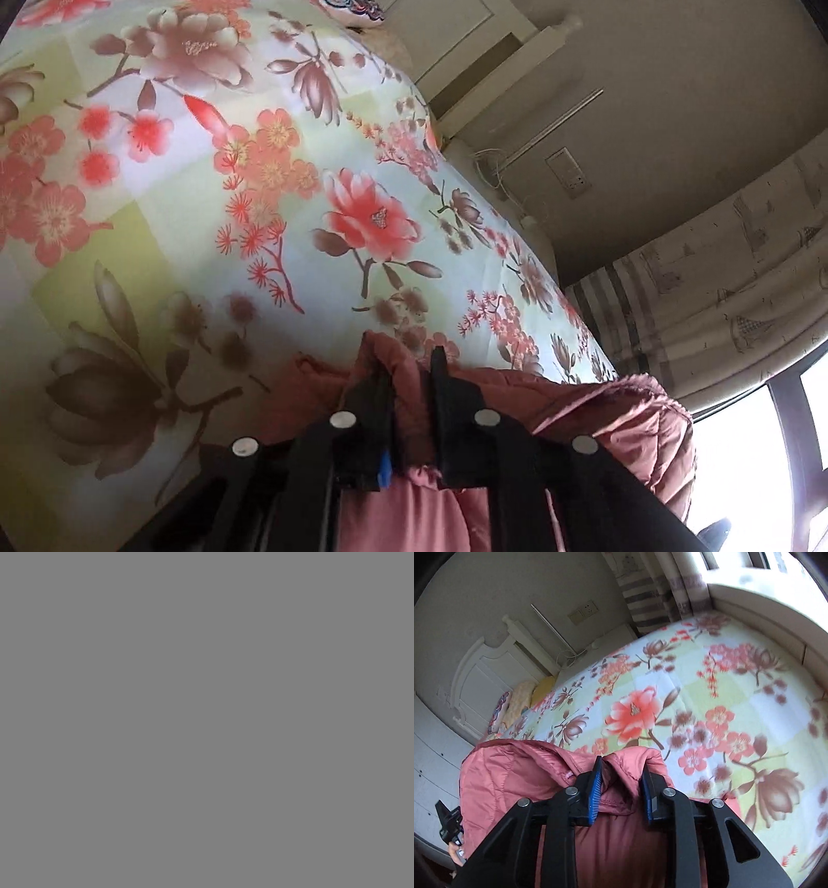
Could you check if the flowered cover @ (725, 707) is closer to the camera than 55 mm? Yes or no?
no

Work out how far the spot at pixel (680, 812) is from the spot at pixel (708, 742). Measure in mm. Answer in a sentence.
Taking depth into account, the spot at pixel (680, 812) and the spot at pixel (708, 742) are 82 mm apart.

Is the spot at pixel (680, 812) nearer to the camera than the jacket @ (518, 771), or the other way round? Answer in a sentence.
Between the jacket @ (518, 771) and the spot at pixel (680, 812), the lens is nearest to the spot at pixel (680, 812).

From where the camera stands, is the spot at pixel (591, 631) or the spot at pixel (677, 736) closer? Answer in a sentence.
The spot at pixel (591, 631) and the spot at pixel (677, 736) differ in depth, and the closer of them is the spot at pixel (677, 736).

What's the camera's distance to the spot at pixel (529, 640) (mm)? Answer in a sentence.
The distance from the camera to the spot at pixel (529, 640) is 789 mm.

the spot at pixel (708, 742) or the spot at pixel (684, 851) nearer to camera
Answer in a sentence.
Between the spot at pixel (708, 742) and the spot at pixel (684, 851), the one closer to the camera is the spot at pixel (684, 851).

does the spot at pixel (645, 636) exceed 210 mm in distance from the camera
Yes or no?
yes

distance from the jacket @ (518, 771) to the spot at pixel (684, 851) (mm)? Answer in a sentence.
Measured point to point, the jacket @ (518, 771) and the spot at pixel (684, 851) are 190 mm apart.

